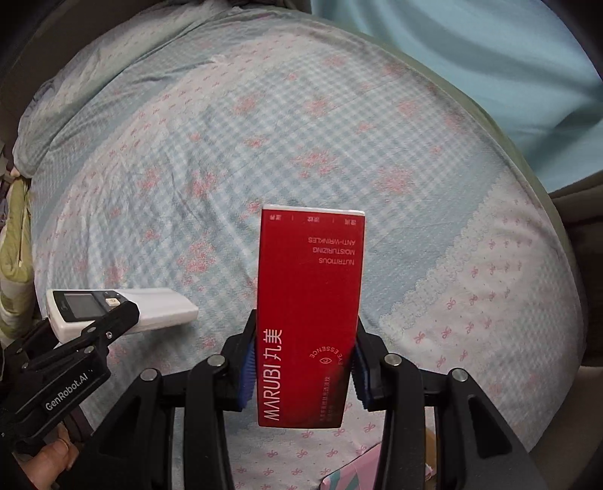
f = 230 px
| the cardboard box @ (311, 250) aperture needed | 0.04 m. |
